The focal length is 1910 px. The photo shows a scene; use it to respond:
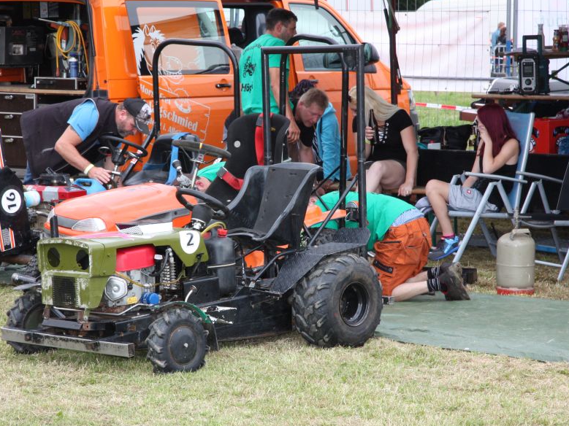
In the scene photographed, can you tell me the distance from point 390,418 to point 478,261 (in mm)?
7420

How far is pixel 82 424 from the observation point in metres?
7.92

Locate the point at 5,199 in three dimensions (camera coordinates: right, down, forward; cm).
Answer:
(-173, -8, 1186)

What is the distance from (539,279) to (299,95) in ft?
11.8

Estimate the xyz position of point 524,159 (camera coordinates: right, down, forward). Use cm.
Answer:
(184, -41, 1465)

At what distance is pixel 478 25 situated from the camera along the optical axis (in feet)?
108

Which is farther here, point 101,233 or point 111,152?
point 111,152

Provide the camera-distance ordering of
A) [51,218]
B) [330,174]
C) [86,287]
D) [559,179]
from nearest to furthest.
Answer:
[86,287]
[51,218]
[330,174]
[559,179]

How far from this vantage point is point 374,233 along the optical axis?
1209 cm

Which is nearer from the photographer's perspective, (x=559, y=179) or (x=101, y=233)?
(x=101, y=233)

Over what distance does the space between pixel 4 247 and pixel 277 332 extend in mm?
2362

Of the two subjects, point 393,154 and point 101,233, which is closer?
point 101,233

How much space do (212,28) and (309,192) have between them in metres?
6.16

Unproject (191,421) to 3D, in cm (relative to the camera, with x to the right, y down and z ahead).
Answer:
(-38, 87, 792)

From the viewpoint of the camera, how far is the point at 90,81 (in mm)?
14617

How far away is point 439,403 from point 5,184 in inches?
171

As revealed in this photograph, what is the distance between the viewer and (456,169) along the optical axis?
16053 millimetres

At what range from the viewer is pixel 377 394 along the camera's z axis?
8.64m

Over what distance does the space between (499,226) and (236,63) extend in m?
5.26

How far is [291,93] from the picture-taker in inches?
668

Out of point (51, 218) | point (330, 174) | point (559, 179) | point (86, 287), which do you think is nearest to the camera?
point (86, 287)

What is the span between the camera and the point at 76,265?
908cm

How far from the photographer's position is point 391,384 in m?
8.98
